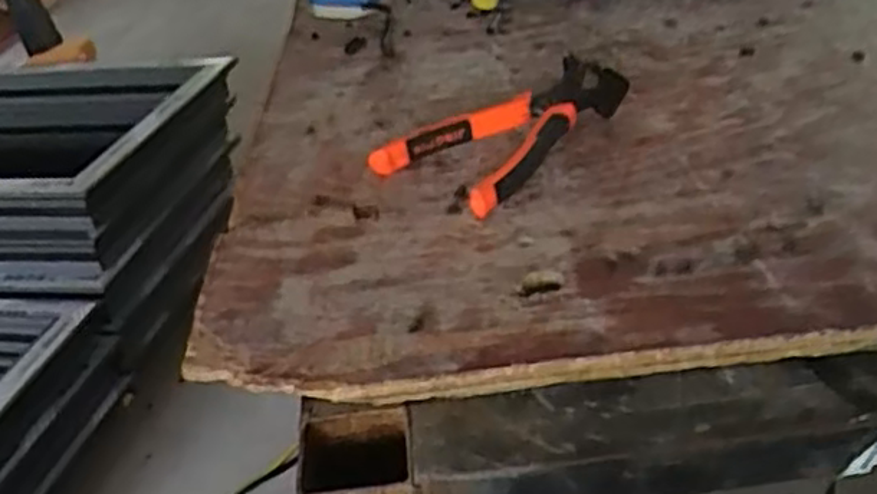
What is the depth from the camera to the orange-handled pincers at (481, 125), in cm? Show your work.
Edge pixels: (388, 175), (609, 68)
Physical size across the view ≈ 15.8 cm
Size in pixels = √((609 - 388)² + (175 - 68)²) = 246 px
Focal length ≈ 900 px
Depth = focal length × physical size / size in pixels = 900 × 15.8 / 246 = 57.8 cm
